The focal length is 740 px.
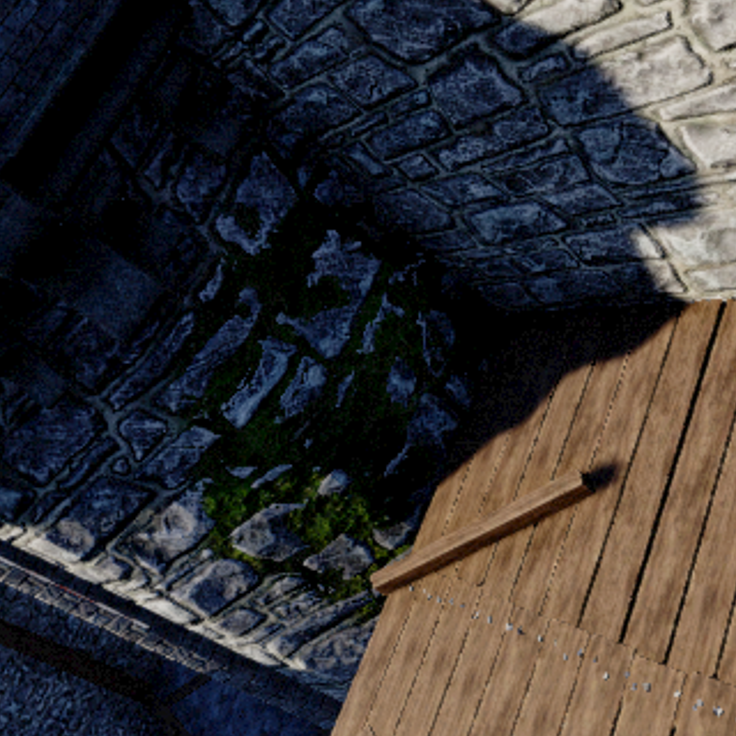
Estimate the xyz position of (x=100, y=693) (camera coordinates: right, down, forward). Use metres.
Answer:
(-5.54, 6.57, 14.93)

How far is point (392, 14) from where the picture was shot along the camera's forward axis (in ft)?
14.2

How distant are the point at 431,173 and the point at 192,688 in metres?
12.4

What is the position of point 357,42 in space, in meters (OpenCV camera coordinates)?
(-0.09, -2.12, 4.65)

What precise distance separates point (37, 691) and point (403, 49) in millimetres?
14361

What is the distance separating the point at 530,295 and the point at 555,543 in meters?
2.24

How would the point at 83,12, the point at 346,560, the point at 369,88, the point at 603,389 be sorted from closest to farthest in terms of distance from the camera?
the point at 83,12, the point at 369,88, the point at 603,389, the point at 346,560

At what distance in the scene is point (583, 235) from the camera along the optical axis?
224 inches

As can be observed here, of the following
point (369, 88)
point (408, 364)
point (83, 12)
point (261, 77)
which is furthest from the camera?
point (408, 364)

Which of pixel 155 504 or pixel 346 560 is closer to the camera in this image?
pixel 155 504

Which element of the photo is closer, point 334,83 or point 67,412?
point 334,83

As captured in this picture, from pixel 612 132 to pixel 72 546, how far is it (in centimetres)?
554

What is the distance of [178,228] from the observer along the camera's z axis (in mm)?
5324

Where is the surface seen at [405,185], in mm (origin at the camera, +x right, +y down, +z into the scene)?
(267, -1504, 5975)

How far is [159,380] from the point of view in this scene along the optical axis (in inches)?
218

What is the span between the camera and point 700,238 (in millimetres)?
5222

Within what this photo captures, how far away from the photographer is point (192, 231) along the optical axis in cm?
540

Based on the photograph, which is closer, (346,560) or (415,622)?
(415,622)

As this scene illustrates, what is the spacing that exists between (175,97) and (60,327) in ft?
6.11

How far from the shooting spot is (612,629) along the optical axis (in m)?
5.08

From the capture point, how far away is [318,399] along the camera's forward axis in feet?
20.1

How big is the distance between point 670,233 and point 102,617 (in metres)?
7.48

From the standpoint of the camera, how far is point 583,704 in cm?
496
